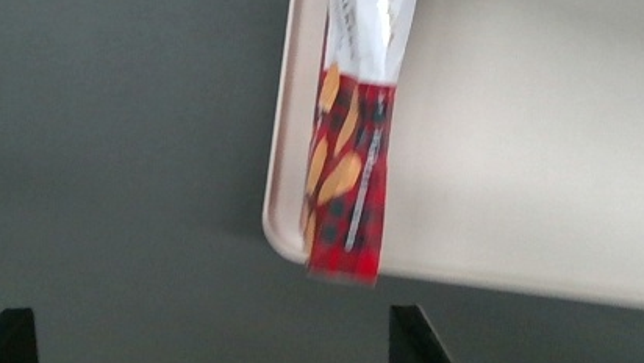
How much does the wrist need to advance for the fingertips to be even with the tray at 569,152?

28.2 cm along the approach axis.

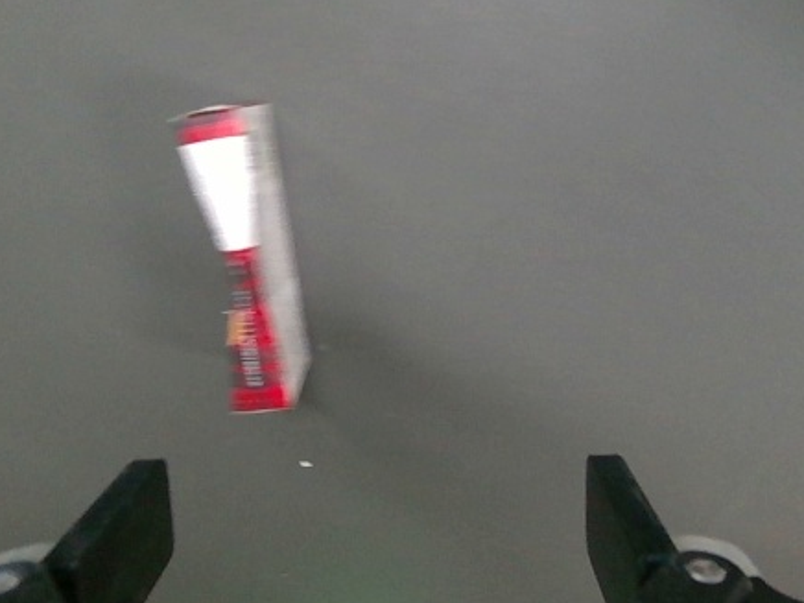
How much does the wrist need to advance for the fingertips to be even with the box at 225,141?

31.8 cm along the approach axis.

